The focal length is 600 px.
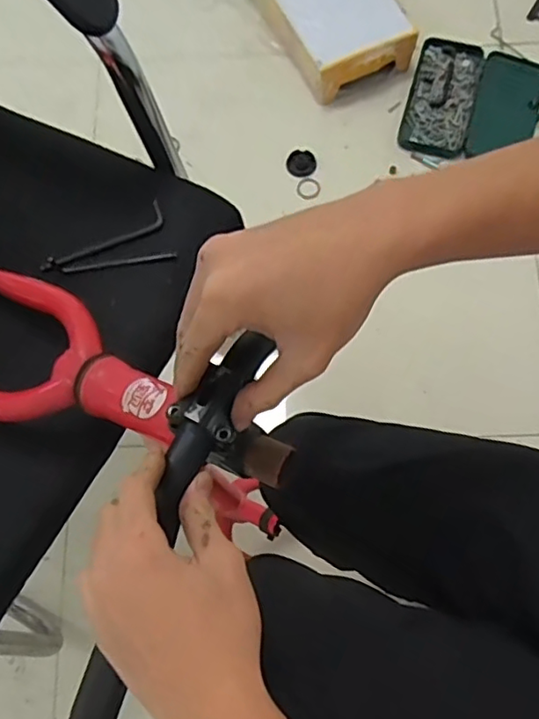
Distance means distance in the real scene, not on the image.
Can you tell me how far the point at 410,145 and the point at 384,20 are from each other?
25.4 cm

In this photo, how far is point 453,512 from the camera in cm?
45.7

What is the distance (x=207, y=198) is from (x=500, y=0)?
1069 mm

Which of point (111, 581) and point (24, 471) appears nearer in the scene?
point (111, 581)

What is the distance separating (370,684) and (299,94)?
1105 mm

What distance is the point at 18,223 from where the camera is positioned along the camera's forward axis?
58.2 cm

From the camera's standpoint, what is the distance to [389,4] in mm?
1224

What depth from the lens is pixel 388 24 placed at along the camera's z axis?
1.231m

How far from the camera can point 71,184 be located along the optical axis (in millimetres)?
583

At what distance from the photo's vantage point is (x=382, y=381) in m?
0.967

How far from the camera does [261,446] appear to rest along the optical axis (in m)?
0.386

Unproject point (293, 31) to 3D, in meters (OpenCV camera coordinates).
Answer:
(0.045, -0.604, 1.213)

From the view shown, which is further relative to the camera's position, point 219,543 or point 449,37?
point 449,37

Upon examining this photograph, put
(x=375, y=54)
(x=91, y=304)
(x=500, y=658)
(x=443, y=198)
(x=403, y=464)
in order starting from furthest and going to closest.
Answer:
1. (x=375, y=54)
2. (x=91, y=304)
3. (x=403, y=464)
4. (x=500, y=658)
5. (x=443, y=198)

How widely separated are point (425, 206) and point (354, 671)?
0.988ft

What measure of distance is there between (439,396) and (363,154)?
493 mm

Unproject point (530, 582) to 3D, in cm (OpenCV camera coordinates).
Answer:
(18.9, 16.1, 41.8)

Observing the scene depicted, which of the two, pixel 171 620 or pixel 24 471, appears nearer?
pixel 171 620

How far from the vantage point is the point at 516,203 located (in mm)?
304

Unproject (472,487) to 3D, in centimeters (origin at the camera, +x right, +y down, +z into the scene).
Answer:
(15.9, 10.1, 46.2)

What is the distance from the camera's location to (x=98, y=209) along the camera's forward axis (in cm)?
58.0

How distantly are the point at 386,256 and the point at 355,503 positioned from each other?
245 mm

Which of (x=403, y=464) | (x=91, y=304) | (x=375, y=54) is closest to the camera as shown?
(x=403, y=464)
